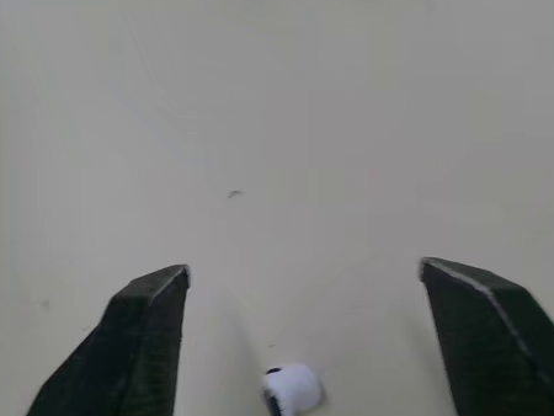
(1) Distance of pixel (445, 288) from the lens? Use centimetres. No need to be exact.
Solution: It's 9 centimetres away.
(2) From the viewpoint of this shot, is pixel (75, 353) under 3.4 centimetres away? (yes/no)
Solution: No.
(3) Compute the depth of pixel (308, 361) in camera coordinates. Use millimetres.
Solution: It's 143 millimetres away.
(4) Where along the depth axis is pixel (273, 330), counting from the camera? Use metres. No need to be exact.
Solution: 0.15 metres from the camera.
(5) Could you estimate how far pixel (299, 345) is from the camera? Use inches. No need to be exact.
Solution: About 6 inches from the camera.
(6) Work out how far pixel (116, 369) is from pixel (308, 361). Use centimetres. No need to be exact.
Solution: About 9 centimetres.
